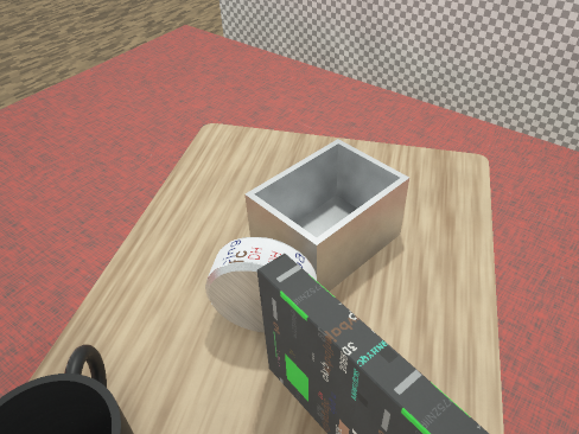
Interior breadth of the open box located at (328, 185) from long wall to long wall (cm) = 7.7
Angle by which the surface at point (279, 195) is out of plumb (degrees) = 0
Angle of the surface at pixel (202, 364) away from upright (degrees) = 90
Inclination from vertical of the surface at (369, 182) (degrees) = 0
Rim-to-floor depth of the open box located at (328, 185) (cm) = 6.6
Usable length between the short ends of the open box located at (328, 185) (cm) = 10.8
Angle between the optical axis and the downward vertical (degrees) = 47
